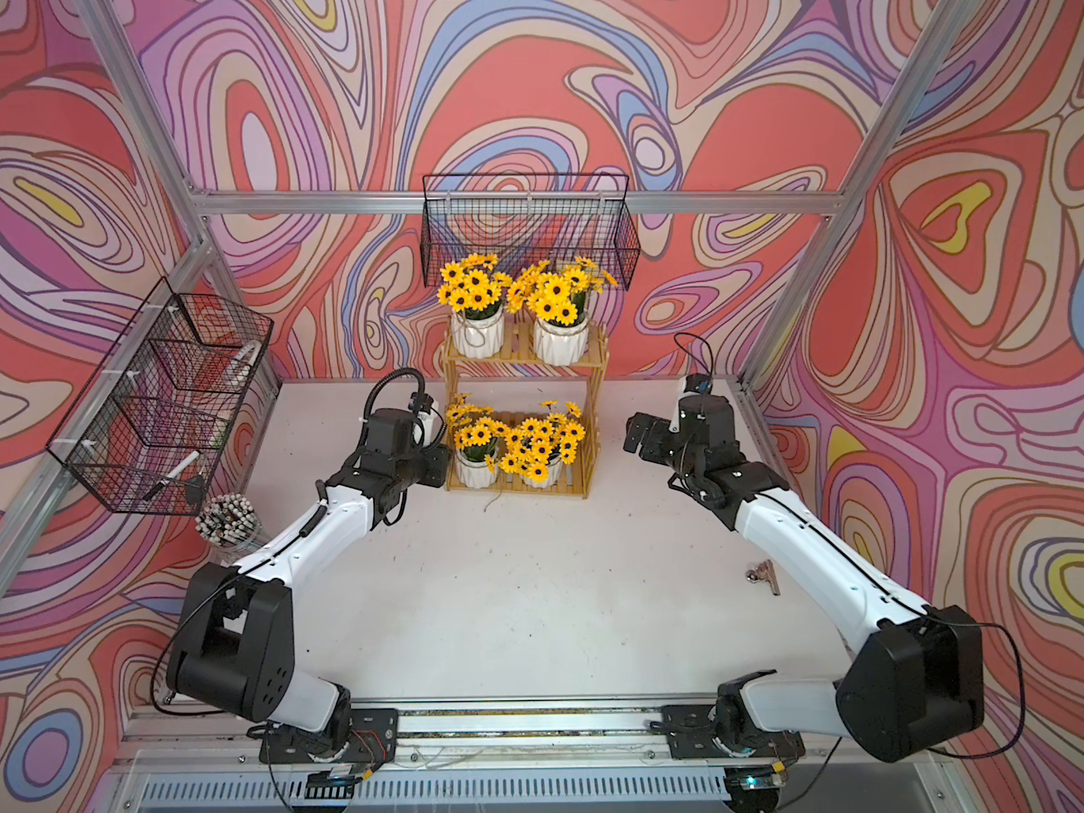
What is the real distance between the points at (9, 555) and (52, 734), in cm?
26.1
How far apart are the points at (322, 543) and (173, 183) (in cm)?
73.7
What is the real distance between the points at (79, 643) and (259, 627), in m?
0.451
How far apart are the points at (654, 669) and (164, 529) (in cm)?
86.6
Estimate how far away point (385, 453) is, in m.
0.676
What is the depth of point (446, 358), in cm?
88.7
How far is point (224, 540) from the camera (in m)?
0.764
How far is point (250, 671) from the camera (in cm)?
42.9
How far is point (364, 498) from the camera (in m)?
0.604
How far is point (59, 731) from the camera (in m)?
0.639
